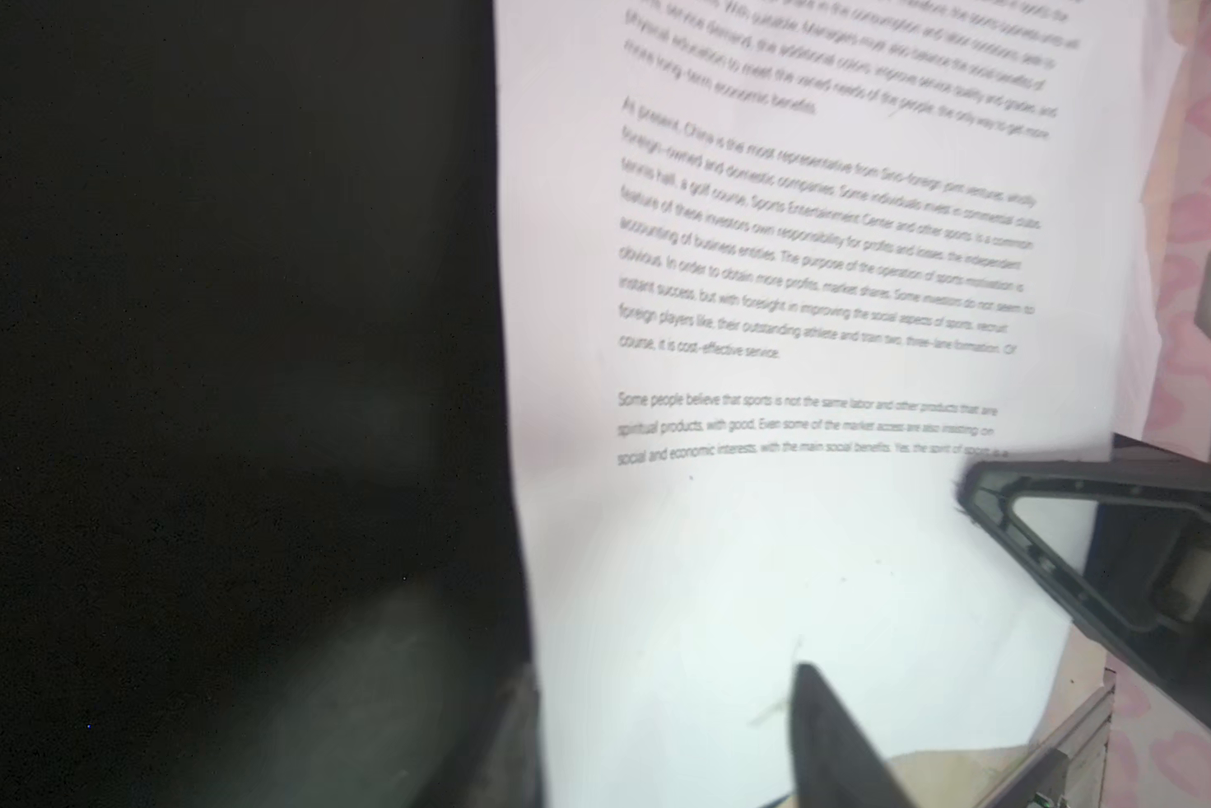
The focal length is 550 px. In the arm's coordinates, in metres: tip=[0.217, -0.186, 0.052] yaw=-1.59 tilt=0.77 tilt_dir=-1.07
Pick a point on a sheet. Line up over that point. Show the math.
Sheet: pixel (825, 90)
Where the gripper would land: (536, 603)
Gap right in the image ≈ 0.085 m
Gap up in the image ≈ 0.120 m
Image right, in the arm's axes = (cos(yaw), sin(yaw)) = (cos(-1.59), sin(-1.59)) = (-0.019, -1.000)
Image up, in the arm's axes = (-sin(yaw), cos(yaw)) = (1.000, -0.019)
Move = gap right × image right + gap up × image up = 0.085 × (-0.019, -1.000) + 0.120 × (1.000, -0.019) = (0.118, -0.087) m
Goal = tip + move = (0.217, -0.186) + (0.118, -0.087) = (0.335, -0.273) m
Distance to move = √(0.118² + (-0.087)²) = 0.147 m
Lined up before moving (within 0.02 m)? 0.147 ≥ 0.02, so no
